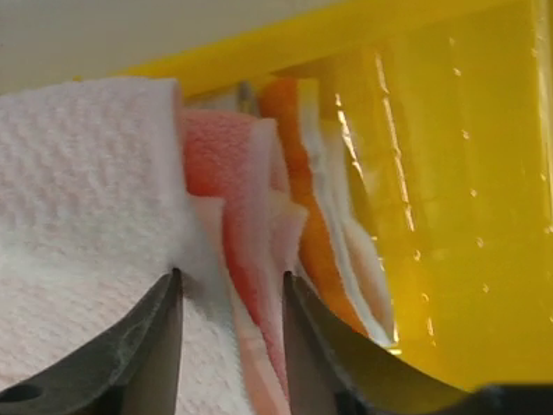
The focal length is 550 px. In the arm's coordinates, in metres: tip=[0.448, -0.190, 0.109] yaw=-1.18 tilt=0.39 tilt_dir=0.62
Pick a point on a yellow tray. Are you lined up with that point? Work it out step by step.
Yellow tray: pixel (509, 84)
Spot straight below the gripper: (230, 287)
Offset right in the image ~ 0.097 m
Offset up in the image ~ 0.034 m
Image right, in the arm's axes = (cos(yaw), sin(yaw)) = (cos(-1.18), sin(-1.18)) = (0.381, -0.925)
Image up, in the arm's axes = (-sin(yaw), cos(yaw)) = (0.925, 0.381)
Move = offset right * image right + offset up * image up = 0.097 * (0.381, -0.925) + 0.034 * (0.925, 0.381) = (0.068, -0.077) m
New position = tip + move = (0.448, -0.190) + (0.068, -0.077) = (0.516, -0.267) m
Length of the move = sqrt(0.068**2 + (-0.077)**2) = 0.103 m
Lined up (within 0.02 m)? 0.103 >= 0.02, so no
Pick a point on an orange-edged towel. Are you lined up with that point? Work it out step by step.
Orange-edged towel: pixel (288, 101)
Spot straight below the gripper: (230, 287)
Offset right in the image ~ 0.014 m
Offset up in the image ~ 0.036 m
Image right, in the arm's axes = (cos(yaw), sin(yaw)) = (cos(-1.18), sin(-1.18)) = (0.381, -0.925)
Image up, in the arm's axes = (-sin(yaw), cos(yaw)) = (0.925, 0.381)
Move = offset right * image right + offset up * image up = 0.014 * (0.381, -0.925) + 0.036 * (0.925, 0.381) = (0.039, 0.001) m
New position = tip + move = (0.448, -0.190) + (0.039, 0.001) = (0.487, -0.189) m
Length of the move = sqrt(0.039**2 + 0.001**2) = 0.039 m
Lined up (within 0.02 m)? 0.039 >= 0.02, so no
